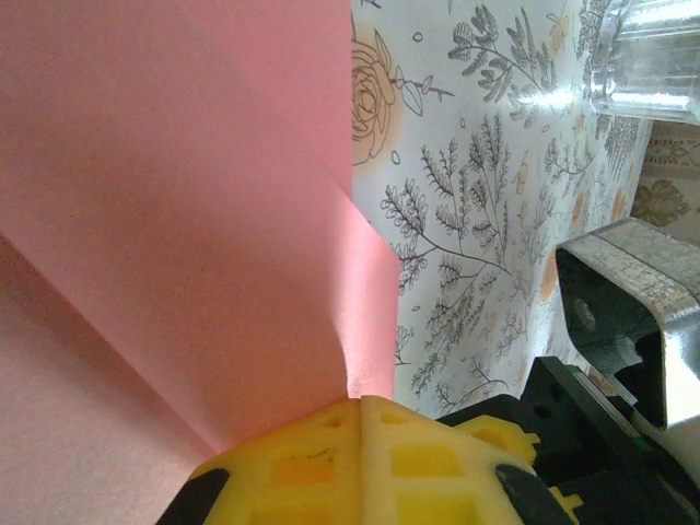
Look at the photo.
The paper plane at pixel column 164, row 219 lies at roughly 6.6 centimeters from the camera.
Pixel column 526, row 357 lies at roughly 27.4 centimeters from the camera.
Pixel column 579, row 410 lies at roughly 13.8 centimeters from the camera.
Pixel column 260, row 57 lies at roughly 7.3 centimeters from the camera.
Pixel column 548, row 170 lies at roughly 21.8 centimeters from the camera.
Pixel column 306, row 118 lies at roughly 8.4 centimeters from the camera.
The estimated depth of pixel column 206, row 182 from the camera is 6.9 centimeters.
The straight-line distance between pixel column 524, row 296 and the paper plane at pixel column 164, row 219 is 21.3 centimeters.
